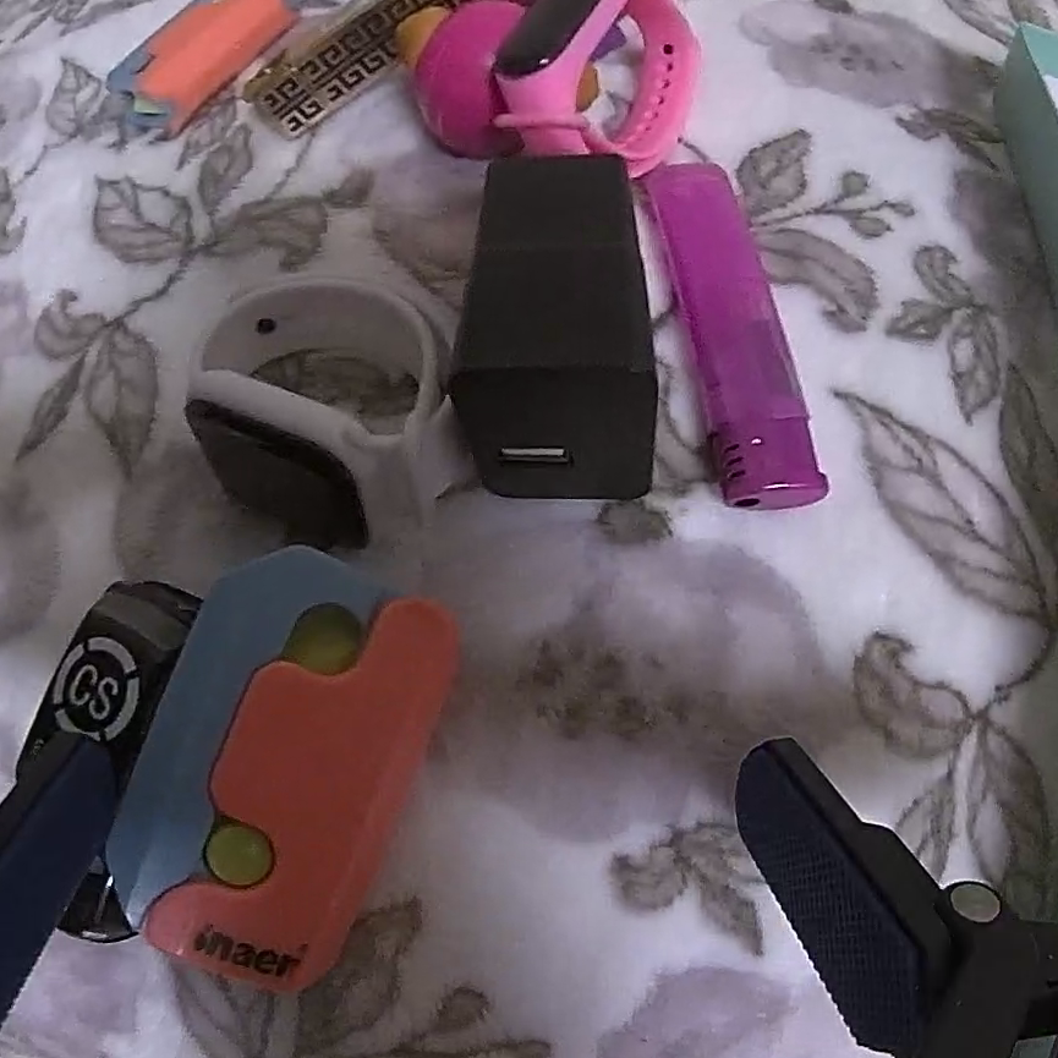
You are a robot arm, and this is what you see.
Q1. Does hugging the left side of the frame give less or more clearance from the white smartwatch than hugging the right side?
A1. less

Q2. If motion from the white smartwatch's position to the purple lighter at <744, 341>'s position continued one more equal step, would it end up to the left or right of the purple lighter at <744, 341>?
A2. right

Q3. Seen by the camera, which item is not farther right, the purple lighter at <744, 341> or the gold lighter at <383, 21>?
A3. the gold lighter

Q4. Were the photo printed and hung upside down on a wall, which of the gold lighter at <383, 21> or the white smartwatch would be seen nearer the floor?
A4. the gold lighter

